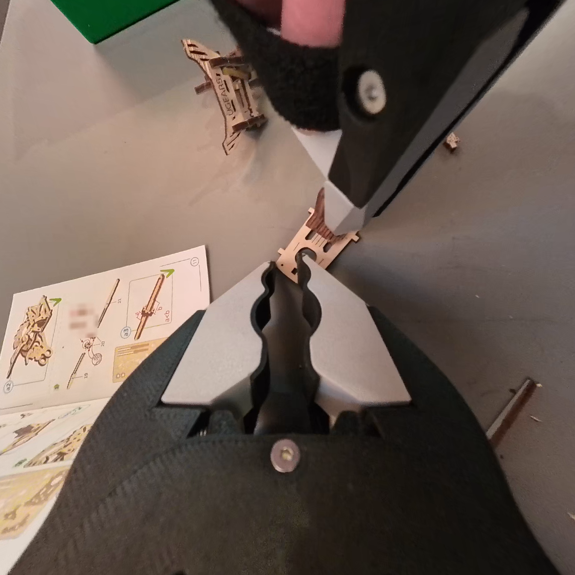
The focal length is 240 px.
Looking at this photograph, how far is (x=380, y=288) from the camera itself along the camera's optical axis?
0.139 metres

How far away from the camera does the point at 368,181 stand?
5.4cm

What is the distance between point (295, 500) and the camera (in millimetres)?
43

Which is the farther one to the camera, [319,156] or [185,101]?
[185,101]

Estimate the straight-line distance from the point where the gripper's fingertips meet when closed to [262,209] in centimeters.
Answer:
4.5

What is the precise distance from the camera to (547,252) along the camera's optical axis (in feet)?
0.414

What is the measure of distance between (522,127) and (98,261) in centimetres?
29.5

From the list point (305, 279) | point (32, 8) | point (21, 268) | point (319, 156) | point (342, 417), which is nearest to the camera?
point (342, 417)

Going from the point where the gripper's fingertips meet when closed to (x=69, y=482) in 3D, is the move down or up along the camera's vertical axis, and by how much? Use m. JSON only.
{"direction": "down", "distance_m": 0.055}

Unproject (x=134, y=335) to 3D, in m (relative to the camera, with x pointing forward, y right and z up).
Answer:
(0.160, -0.101, -0.032)

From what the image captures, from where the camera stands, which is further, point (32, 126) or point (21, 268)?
point (32, 126)

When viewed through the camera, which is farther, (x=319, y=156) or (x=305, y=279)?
(x=305, y=279)

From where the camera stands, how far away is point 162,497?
0.043 metres

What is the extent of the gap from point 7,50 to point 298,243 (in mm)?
425

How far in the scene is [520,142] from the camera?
141 mm

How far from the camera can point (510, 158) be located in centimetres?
14.0

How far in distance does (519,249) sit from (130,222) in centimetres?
25.3

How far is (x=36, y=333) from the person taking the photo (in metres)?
0.177

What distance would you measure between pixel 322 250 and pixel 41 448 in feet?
0.562

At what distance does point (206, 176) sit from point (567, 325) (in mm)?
231

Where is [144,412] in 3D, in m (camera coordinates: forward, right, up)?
(0.060, -0.036, -0.031)

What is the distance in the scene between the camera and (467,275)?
0.132 m

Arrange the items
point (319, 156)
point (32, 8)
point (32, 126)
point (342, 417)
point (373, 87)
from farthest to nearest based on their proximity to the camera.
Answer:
point (32, 8) > point (32, 126) > point (319, 156) > point (342, 417) > point (373, 87)

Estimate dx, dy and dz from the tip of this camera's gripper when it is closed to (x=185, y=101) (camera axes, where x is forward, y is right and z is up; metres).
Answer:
(0.051, -0.085, 0.140)

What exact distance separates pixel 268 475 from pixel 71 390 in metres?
0.181

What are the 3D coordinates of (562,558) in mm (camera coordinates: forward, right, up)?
(101, 115, -113)

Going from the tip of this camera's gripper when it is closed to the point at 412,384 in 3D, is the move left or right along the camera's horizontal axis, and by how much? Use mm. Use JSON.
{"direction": "right", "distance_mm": 34}
